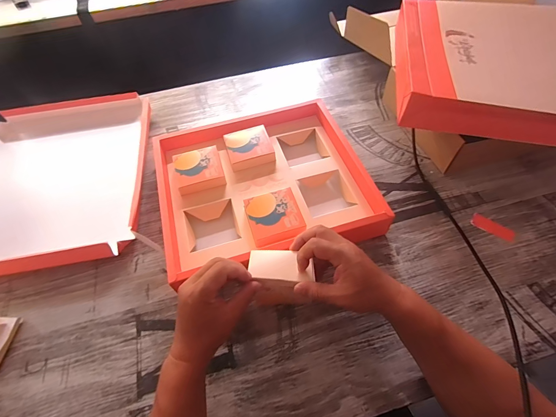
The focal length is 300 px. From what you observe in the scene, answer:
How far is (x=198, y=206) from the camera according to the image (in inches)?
21.58

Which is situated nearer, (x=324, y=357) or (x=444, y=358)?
(x=444, y=358)

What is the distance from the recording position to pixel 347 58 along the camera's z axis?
842 millimetres

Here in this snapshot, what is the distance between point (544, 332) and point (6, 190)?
0.959 meters

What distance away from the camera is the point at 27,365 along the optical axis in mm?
434

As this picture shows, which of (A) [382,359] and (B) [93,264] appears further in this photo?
(B) [93,264]

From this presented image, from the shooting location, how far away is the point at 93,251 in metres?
0.488

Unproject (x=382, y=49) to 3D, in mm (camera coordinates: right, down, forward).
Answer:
(236, -359, 682)

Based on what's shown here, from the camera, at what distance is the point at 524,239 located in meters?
0.517

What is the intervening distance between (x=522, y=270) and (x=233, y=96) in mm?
696

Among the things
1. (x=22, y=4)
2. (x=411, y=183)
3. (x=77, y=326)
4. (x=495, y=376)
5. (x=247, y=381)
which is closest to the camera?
(x=495, y=376)

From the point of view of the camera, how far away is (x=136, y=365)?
430 mm

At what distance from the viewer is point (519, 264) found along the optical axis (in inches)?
19.36

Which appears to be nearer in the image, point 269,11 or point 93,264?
point 93,264

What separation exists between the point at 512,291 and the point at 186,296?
483mm

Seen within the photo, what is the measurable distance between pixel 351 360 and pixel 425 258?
20.8 cm

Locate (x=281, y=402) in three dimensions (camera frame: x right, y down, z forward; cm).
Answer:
(0.5, 25.6, 39.9)

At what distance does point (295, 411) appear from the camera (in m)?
0.393

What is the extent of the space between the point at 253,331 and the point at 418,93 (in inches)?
18.08

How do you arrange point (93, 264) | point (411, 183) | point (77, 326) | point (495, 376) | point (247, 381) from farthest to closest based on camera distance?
point (411, 183) → point (93, 264) → point (77, 326) → point (247, 381) → point (495, 376)

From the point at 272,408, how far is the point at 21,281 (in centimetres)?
46.4

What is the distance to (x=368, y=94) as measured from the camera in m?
0.749

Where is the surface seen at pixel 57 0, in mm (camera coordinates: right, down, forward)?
(-748, -708, 1028)
